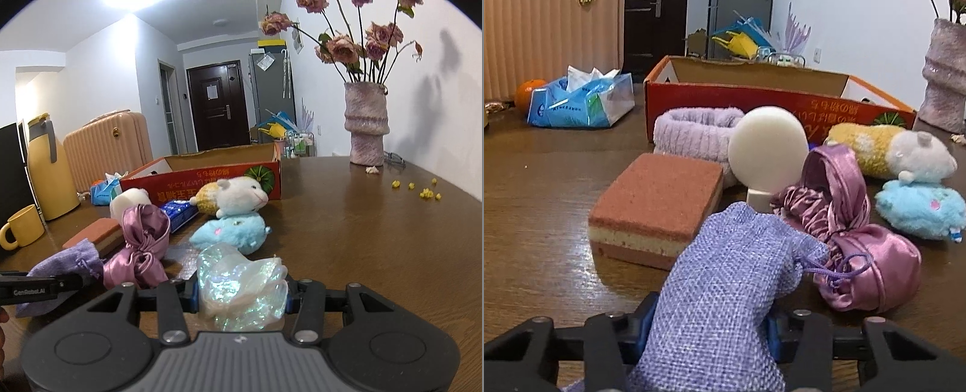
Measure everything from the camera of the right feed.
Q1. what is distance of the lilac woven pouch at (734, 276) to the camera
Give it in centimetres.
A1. The z-distance from the camera to the lilac woven pouch at (734, 276) is 12 centimetres.

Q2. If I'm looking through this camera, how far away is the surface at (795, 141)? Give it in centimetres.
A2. The camera sees the surface at (795, 141) at a depth of 25 centimetres.

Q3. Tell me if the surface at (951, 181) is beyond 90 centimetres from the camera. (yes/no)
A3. no

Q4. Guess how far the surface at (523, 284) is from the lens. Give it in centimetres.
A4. In camera coordinates, the surface at (523, 284) has a depth of 18 centimetres.

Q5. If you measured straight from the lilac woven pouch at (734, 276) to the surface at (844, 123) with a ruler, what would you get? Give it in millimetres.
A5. The segment joining the lilac woven pouch at (734, 276) and the surface at (844, 123) has a length of 279 millimetres.

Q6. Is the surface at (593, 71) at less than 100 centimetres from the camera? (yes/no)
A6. yes

